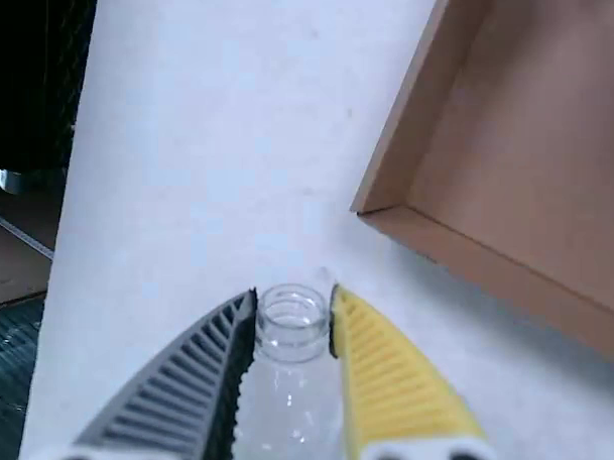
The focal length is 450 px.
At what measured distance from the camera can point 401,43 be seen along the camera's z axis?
0.691 ft

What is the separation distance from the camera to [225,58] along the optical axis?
0.818 ft

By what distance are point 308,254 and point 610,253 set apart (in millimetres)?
135

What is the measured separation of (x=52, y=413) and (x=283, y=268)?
0.231 meters

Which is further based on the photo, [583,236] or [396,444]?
[583,236]

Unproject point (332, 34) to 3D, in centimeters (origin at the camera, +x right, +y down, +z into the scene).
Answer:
(1.2, -9.5, 22.4)

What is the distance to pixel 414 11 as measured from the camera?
0.207 meters

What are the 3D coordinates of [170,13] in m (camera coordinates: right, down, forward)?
(-0.077, -0.123, 0.260)

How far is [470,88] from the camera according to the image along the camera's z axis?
7.73 inches

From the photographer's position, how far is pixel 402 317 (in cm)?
22.4

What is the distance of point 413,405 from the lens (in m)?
0.092

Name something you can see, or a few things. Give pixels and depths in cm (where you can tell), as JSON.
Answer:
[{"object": "cardboard box", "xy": [455, 249], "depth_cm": 18.0}, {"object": "clear uncapped bottle", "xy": [288, 340]}]

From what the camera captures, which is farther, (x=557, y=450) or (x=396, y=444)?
(x=557, y=450)

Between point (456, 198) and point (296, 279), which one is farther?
point (296, 279)

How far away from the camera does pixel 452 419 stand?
0.286 feet

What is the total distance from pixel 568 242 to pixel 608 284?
0.073 ft

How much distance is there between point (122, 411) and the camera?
8.5 centimetres

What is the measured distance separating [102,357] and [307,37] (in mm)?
247
